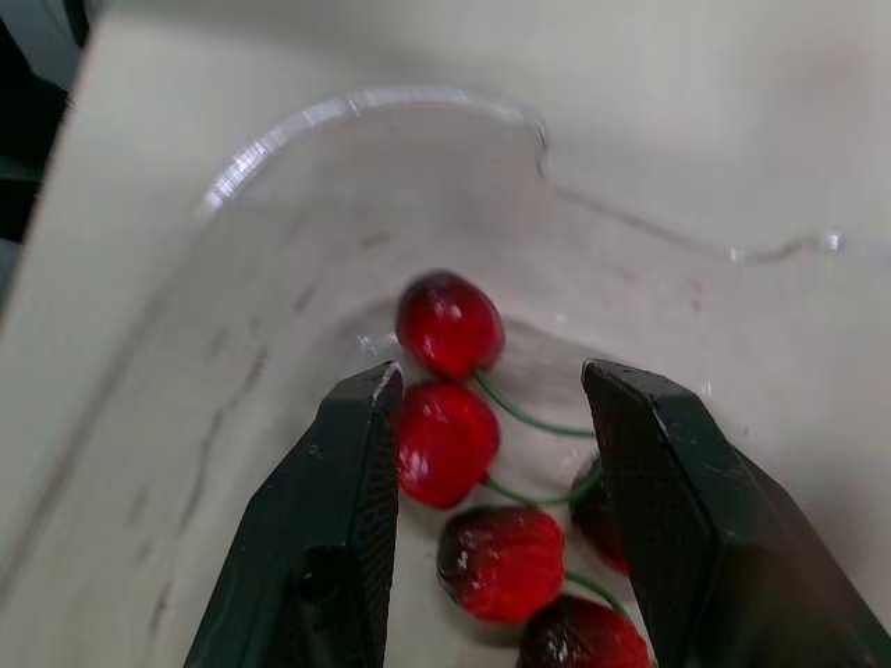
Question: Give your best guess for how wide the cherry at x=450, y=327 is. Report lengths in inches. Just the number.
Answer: 1.3

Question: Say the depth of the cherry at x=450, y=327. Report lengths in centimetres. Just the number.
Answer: 14.8

